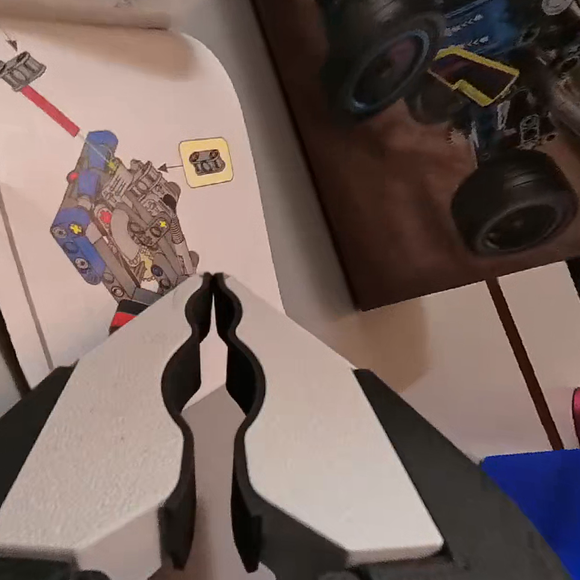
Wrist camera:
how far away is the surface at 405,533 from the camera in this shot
6.7 cm
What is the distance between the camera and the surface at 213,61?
19.1 cm
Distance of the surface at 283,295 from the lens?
20.3 cm
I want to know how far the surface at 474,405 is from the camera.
30.1 cm
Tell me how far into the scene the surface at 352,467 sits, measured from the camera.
7.6 cm
